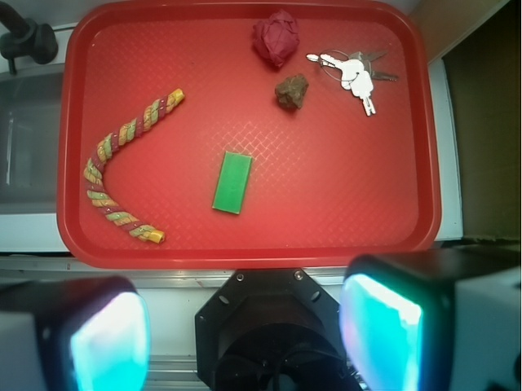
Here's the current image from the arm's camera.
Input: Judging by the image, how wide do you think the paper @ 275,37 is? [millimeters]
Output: Around 52 millimeters across.
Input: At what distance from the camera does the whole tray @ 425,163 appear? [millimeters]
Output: 287 millimeters.
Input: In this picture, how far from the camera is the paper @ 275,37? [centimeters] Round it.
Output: It's 27 centimeters away.
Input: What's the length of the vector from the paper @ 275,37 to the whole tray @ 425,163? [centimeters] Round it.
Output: My estimate is 21 centimeters.
